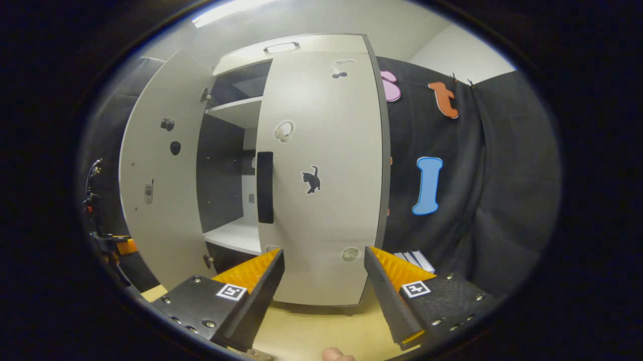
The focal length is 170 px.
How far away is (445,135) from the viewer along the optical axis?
58.2 cm

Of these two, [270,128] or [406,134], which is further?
[406,134]

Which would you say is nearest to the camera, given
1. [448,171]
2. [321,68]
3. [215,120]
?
[321,68]

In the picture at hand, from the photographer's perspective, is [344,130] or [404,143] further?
[404,143]

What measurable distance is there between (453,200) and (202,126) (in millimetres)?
1113

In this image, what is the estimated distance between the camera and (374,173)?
0.317 metres

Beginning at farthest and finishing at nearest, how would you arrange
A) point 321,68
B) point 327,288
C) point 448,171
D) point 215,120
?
1. point 448,171
2. point 215,120
3. point 327,288
4. point 321,68

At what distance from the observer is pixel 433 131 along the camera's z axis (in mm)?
592

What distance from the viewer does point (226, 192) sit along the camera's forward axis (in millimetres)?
543

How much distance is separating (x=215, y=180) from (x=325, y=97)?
0.461 metres

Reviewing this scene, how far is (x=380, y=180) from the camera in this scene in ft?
1.044

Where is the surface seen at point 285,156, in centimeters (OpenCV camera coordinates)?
(-7.8, -6.5, 32.2)

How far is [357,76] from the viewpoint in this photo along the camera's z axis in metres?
0.295

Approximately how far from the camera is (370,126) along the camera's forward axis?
30.8 centimetres

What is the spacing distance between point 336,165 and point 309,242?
0.202m

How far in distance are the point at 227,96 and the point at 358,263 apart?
2.391 feet

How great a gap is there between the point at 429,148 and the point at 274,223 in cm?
72.2

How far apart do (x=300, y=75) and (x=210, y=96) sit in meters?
0.290

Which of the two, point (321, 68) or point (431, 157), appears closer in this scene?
point (321, 68)

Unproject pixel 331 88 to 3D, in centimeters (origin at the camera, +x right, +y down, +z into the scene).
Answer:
(1.9, -24.2, 30.2)

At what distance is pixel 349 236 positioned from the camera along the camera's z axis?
332 millimetres

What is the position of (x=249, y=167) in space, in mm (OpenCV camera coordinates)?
(-312, -83, 636)

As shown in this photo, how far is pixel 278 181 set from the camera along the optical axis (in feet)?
1.071
